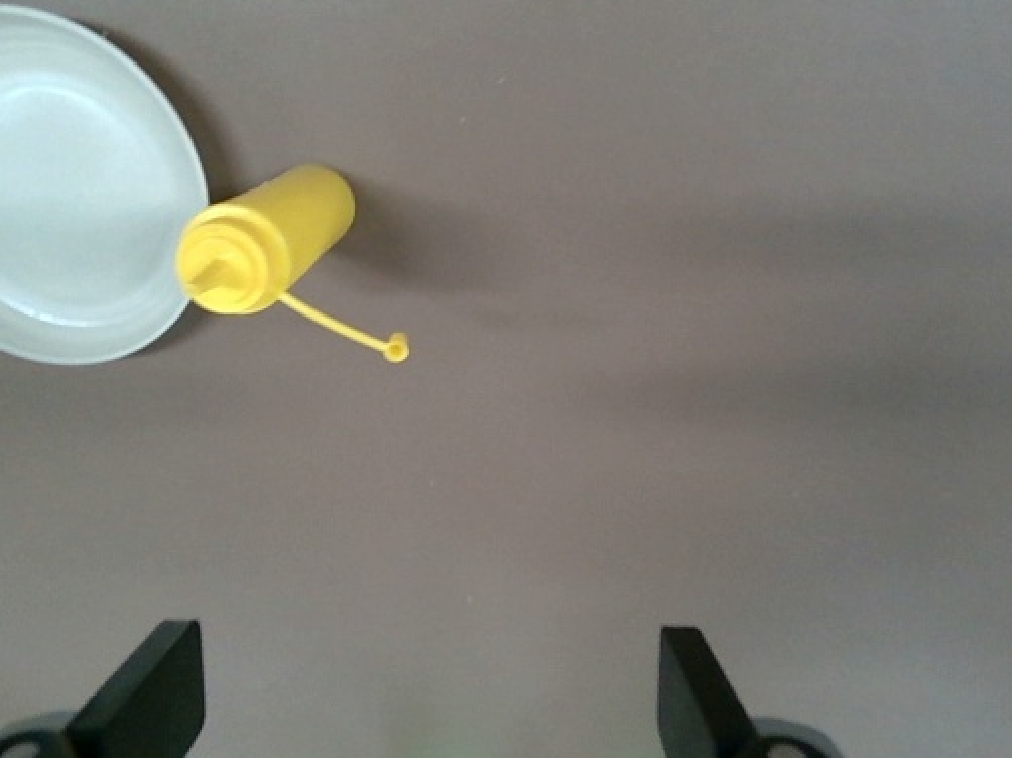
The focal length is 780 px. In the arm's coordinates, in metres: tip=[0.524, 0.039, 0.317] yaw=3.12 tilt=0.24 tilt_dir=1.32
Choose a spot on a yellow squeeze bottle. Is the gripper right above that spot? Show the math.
Yellow squeeze bottle: at (253, 244)
Spot straight below the gripper: (494, 276)
Error right in the image ≈ -0.092 m
Error up in the image ≈ 0.049 m
Image right, in the arm's axes = (cos(yaw), sin(yaw)) = (cos(3.12), sin(3.12)) = (-1.000, 0.022)
Image up, in the arm's axes = (-sin(yaw), cos(yaw)) = (-0.022, -1.000)
Move = error right * image right + error up * image up = -0.092 * (-1.000, 0.022) + 0.049 * (-0.022, -1.000) = (0.091, -0.051) m
New position = tip + move = (0.524, 0.039) + (0.091, -0.051) = (0.615, -0.012) m
Length of the move = sqrt(0.091^2 + (-0.051)^2) = 0.104 m
Lined up (within 0.02 m)? 0.104 >= 0.02, so no
